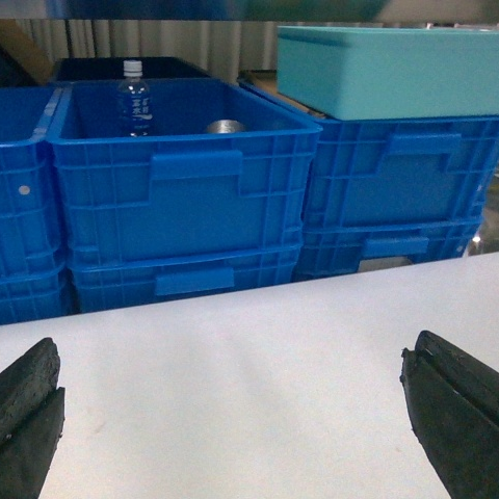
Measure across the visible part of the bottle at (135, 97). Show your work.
Real span: about 5.5 cm
Edge pixels: (119, 99), (150, 96)
Span in pixels = sqrt((150 - 119)^2 + (99 - 96)^2) = 31 px
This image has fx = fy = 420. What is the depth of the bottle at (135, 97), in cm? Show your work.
Depth = focal length * real span / span in pixels = 420 * 5.5 / 31 = 74.5 cm
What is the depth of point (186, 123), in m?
0.86
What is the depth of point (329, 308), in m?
0.54
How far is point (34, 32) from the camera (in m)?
1.71
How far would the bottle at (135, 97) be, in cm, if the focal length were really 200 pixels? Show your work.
Depth = focal length * real span / span in pixels = 200 * 5.5 / 31 = 35.5 cm
